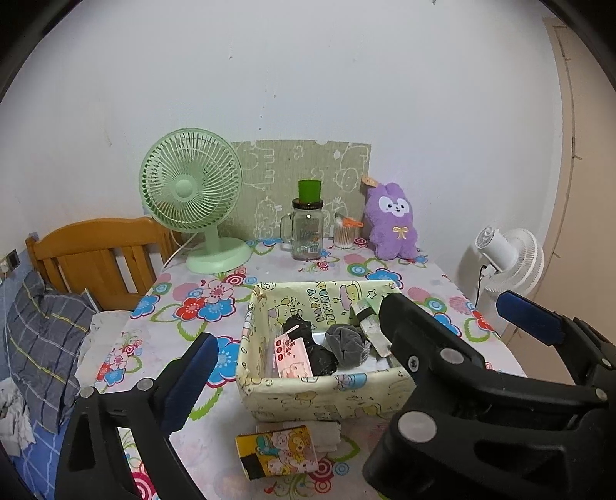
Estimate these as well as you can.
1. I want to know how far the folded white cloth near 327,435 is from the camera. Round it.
0.21 m
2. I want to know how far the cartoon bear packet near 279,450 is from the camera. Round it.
0.18 m
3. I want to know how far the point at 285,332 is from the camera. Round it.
0.30 m
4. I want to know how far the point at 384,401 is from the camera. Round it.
0.22 m
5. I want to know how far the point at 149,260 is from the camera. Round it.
0.67 m
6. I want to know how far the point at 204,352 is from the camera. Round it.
0.10 m
